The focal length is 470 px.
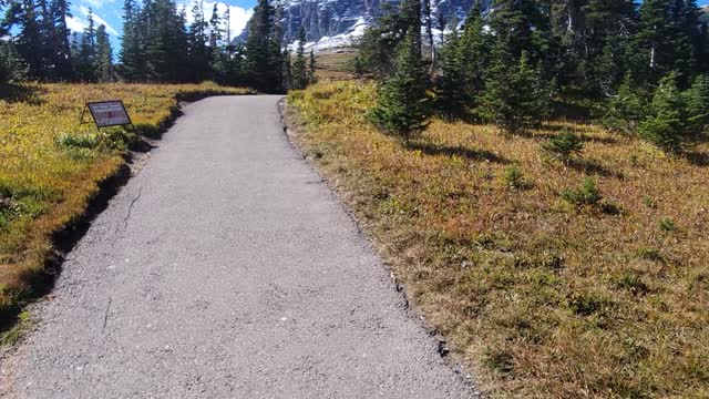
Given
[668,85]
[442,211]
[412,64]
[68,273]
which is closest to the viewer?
[68,273]

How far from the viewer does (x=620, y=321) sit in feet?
18.6

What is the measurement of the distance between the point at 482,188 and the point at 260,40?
51249 mm

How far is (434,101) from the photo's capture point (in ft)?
79.6

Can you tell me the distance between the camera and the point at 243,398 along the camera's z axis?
4.41 m

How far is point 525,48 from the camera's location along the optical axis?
30703mm

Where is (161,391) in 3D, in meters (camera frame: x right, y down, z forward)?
(-1.83, 1.82, 4.49)

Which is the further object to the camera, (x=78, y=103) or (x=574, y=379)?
(x=78, y=103)

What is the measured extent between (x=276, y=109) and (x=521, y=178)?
1643cm

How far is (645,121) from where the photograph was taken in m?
20.4

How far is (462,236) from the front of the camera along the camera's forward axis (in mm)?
7746

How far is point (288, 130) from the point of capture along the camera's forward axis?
19.1 metres

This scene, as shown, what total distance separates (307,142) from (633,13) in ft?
172

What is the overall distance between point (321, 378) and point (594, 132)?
22438 mm

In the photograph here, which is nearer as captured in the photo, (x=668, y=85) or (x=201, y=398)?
(x=201, y=398)

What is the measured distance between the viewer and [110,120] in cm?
1560

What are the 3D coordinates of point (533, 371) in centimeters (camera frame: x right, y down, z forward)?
(174, 167, 461)

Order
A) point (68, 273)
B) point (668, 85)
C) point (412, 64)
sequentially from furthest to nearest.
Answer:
point (668, 85), point (412, 64), point (68, 273)

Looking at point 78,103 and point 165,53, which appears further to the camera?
point 165,53

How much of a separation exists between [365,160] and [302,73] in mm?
65711

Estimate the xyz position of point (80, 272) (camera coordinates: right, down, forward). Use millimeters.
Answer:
(-3994, 1057, 6910)

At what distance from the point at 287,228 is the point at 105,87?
1035 inches

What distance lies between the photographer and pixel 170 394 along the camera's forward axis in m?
4.46
